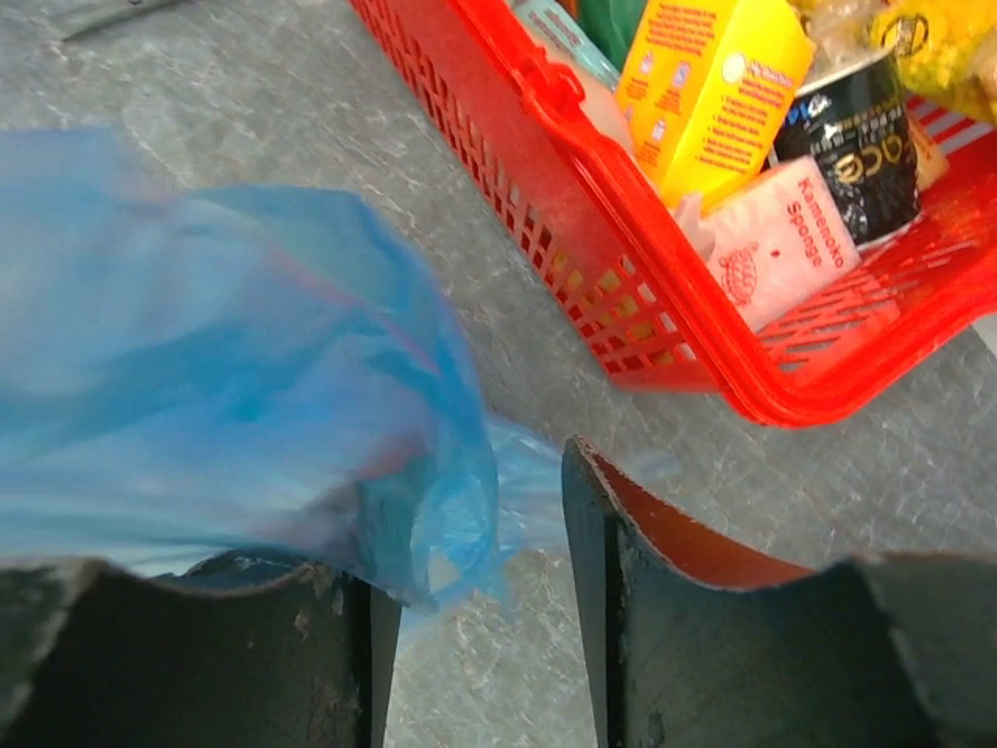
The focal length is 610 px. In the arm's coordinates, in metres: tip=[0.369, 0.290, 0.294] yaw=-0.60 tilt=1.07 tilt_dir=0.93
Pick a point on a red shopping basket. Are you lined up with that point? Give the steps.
Red shopping basket: at (510, 151)
Where the gripper would land if it went straight down: (460, 476)
Error right in the image: about 0.023 m
Error up in the image: about 0.161 m
Image right, in the arm's axes = (cos(yaw), sin(yaw)) = (cos(-0.60), sin(-0.60)) = (0.825, -0.565)
Image up, in the arm's axes = (-sin(yaw), cos(yaw)) = (0.565, 0.825)
Move = error right * image right + error up * image up = 0.023 * (0.825, -0.565) + 0.161 * (0.565, 0.825) = (0.110, 0.120) m
Goal = tip + move = (0.369, 0.290) + (0.110, 0.120) = (0.479, 0.410) m
Distance to move = sqrt(0.110^2 + 0.120^2) = 0.163 m
Lined up (within 0.02 m)? 0.163 >= 0.02, so no
